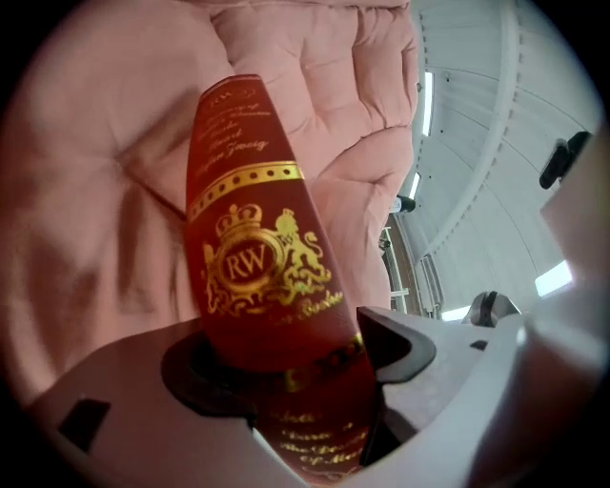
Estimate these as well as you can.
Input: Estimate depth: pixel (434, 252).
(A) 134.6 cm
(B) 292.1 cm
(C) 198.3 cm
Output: (B)
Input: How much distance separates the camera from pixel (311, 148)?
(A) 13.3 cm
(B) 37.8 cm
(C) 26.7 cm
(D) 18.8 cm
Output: (C)
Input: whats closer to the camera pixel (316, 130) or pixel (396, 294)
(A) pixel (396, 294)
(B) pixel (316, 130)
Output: (B)
